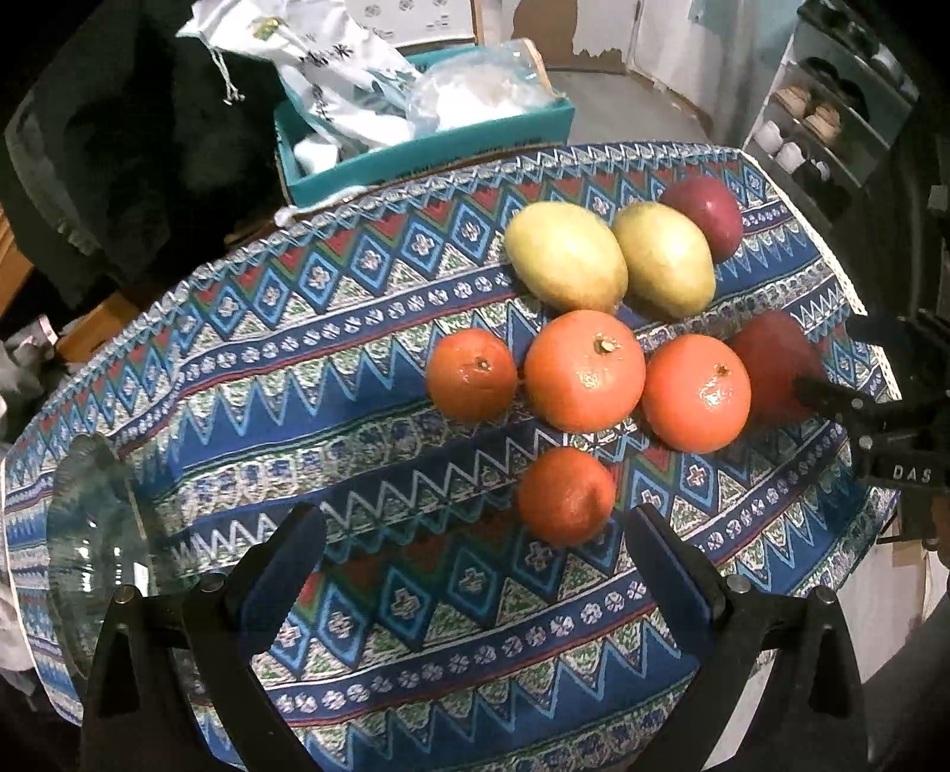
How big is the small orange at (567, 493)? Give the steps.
Actual size ~ 4.4 cm
Edges: (543, 541), (588, 453)
Size in the image = sqrt((588 - 543)**2 + (541 - 453)**2) = 99 px
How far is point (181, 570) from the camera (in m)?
0.15
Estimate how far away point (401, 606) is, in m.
0.16
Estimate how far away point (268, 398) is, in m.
0.19
